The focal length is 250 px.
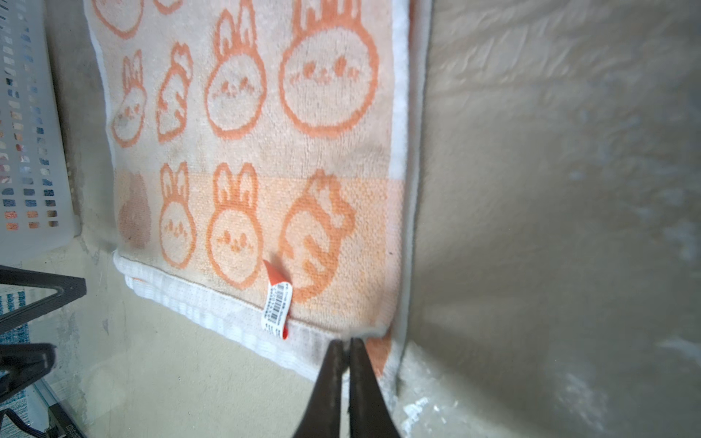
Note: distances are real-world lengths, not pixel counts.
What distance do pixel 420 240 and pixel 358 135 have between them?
0.047 m

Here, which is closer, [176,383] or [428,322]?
[428,322]

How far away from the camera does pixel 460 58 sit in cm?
8.6

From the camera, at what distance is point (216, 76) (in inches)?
5.39

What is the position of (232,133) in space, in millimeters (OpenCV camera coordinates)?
(-63, -42, 135)

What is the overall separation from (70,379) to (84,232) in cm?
23.2

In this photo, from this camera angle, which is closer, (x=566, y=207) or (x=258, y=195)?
(x=566, y=207)

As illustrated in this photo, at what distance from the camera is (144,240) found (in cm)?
20.1

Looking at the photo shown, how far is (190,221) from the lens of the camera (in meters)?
0.163

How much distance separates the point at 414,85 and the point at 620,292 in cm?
8.8

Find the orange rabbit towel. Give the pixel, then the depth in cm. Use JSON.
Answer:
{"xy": [265, 152], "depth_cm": 12.5}

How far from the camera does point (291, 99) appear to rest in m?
0.114

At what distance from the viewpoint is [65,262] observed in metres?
0.321

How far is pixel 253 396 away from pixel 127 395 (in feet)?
0.680

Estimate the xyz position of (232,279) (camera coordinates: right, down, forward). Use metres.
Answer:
(-0.069, 0.036, 0.149)

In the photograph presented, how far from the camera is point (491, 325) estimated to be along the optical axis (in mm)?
89

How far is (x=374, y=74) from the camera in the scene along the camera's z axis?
9.5cm

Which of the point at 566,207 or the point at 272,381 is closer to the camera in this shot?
the point at 566,207

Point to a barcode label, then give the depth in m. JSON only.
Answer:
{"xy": [276, 307], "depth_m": 0.132}
